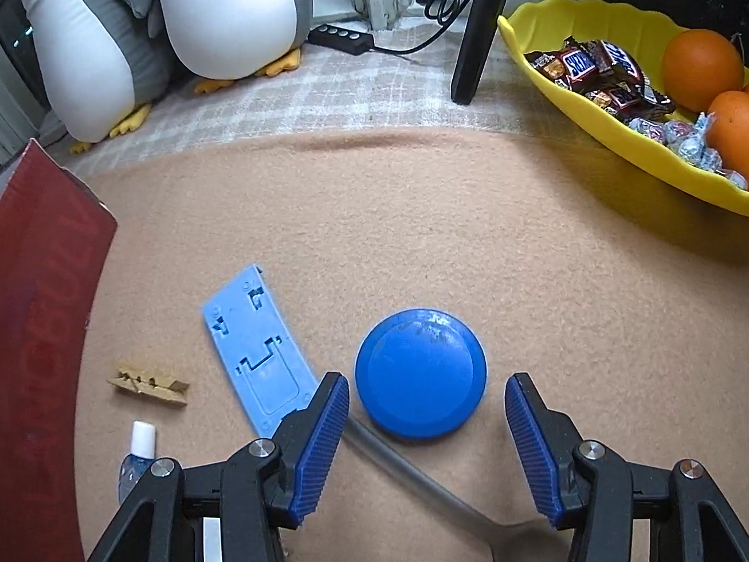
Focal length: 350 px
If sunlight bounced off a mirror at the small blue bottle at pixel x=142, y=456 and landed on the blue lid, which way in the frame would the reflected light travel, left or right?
right
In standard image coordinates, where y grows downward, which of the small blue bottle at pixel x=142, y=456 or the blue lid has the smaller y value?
the blue lid
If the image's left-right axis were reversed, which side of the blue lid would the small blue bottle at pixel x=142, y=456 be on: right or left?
right
